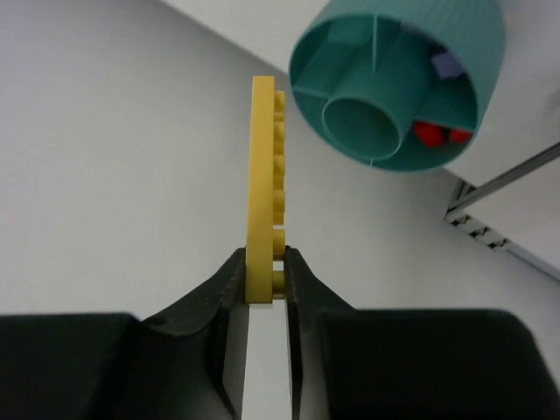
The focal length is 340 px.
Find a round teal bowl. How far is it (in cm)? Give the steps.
Location: (364, 80)
Opposite edges: (290, 85), (494, 85)
Apparent size = 494 - 290 = 204 px
Actual size ≈ 14.8 cm
Distance from the camera = focal length × actual size / apparent size = 340 × 14.8 / 204 = 24.7 cm
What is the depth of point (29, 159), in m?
0.424
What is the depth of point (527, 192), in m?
0.355
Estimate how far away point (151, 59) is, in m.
0.486
